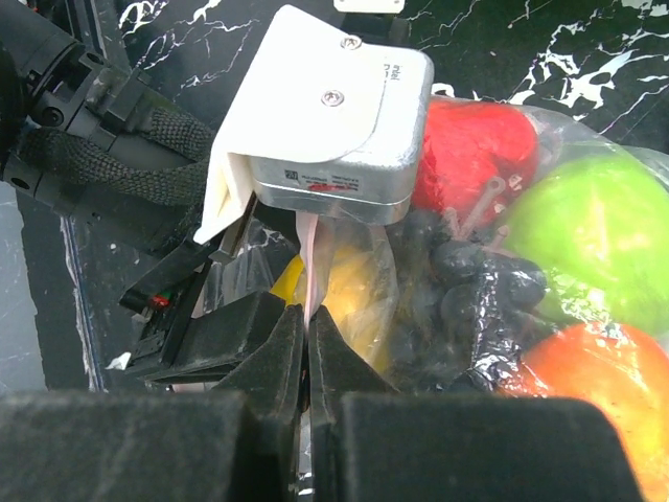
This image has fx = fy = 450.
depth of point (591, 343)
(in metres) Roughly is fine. 0.15 m
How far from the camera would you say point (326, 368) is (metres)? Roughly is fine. 0.09 m
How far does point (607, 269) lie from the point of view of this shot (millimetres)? 152 mm
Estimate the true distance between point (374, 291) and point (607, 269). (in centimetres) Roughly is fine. 8 cm
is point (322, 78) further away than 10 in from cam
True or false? False
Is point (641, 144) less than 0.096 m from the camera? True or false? False
